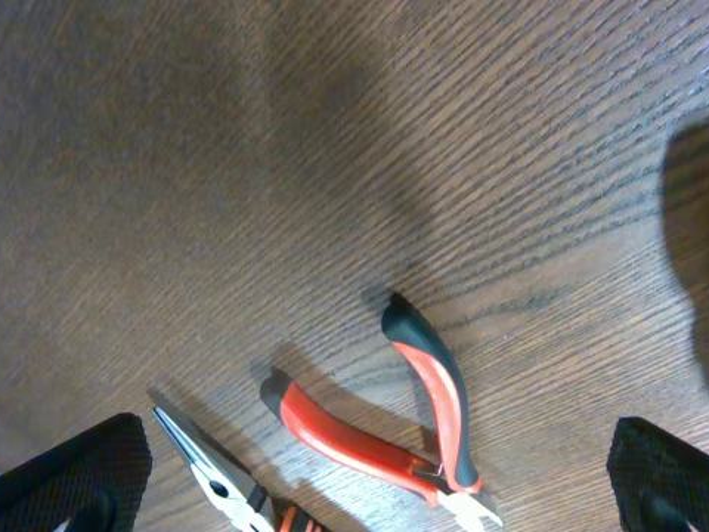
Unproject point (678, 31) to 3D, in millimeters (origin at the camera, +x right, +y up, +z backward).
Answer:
(77, 55, -108)

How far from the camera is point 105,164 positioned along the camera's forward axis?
16.4cm

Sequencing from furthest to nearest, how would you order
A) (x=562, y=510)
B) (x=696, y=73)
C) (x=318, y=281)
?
1. (x=562, y=510)
2. (x=318, y=281)
3. (x=696, y=73)

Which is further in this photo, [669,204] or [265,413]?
[265,413]

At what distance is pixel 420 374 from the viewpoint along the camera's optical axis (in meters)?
0.158

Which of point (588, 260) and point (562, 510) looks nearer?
point (588, 260)

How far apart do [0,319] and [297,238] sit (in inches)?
5.84

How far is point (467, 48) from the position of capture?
0.121m

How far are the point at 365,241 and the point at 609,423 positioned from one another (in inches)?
4.20

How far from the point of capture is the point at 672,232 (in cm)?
12.9

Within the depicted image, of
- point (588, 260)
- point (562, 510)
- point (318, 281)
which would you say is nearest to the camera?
point (588, 260)

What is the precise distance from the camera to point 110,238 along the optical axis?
17.8cm

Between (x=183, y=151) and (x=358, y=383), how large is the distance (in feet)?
0.333

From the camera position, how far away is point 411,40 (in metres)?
0.124

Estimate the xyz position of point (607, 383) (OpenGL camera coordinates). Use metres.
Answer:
(0.085, -0.039, -0.155)

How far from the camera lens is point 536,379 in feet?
0.530

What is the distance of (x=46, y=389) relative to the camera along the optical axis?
0.228 metres

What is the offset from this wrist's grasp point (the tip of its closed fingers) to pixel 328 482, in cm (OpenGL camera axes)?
(-1.6, -6.1, -11.7)

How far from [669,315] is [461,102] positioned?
0.090m

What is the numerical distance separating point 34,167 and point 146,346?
7.8cm

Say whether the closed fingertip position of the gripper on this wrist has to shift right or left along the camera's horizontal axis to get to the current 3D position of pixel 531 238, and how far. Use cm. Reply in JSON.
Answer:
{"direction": "right", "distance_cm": 4.8}

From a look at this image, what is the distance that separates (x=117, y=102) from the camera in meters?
0.153

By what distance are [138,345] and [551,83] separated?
17.9 cm

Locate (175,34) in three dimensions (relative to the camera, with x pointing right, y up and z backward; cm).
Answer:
(-5.1, 6.6, -13.9)

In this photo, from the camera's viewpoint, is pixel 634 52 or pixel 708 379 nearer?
pixel 634 52

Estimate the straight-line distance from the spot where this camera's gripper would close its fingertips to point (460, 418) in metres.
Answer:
0.076

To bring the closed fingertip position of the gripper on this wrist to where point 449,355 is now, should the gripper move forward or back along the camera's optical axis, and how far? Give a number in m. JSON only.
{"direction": "forward", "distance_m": 0.062}
